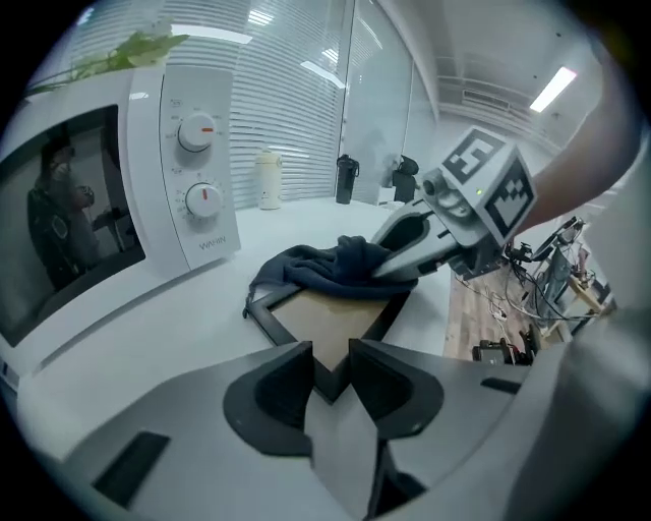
Euclidean the surface at (302, 268)–the surface at (367, 131) = 1081 mm
depth at the surface at (288, 308) = 150 mm
Euclidean the surface at (323, 238)–the surface at (288, 308) = 201 mm
the surface at (367, 131) depth estimate = 788 mm
the surface at (197, 164) camera distance = 121 mm
the surface at (322, 291) distance to camera = 170 mm
lens-to-surface at (302, 268) distance = 176 mm
